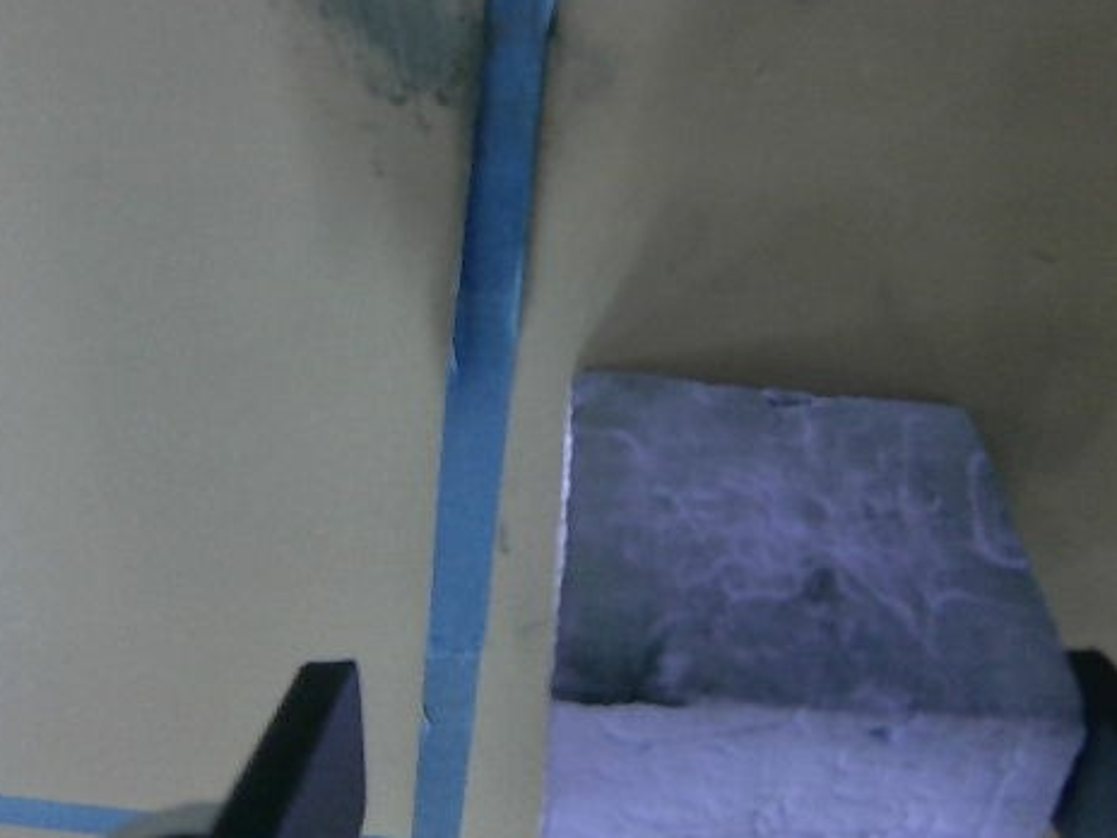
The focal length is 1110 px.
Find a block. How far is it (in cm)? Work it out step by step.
Position in the image: (810, 658)
Edges: (560, 613), (1060, 645)
Apparent size = √((1060 − 560)² + (645 − 613)²) = 501 px
Physical size ≈ 6.0 cm
Distance = focal length × physical size / apparent size = 1110 × 6.0 / 501 = 13.3 cm
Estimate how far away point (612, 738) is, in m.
0.123
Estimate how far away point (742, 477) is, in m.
0.153
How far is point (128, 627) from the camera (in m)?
0.201
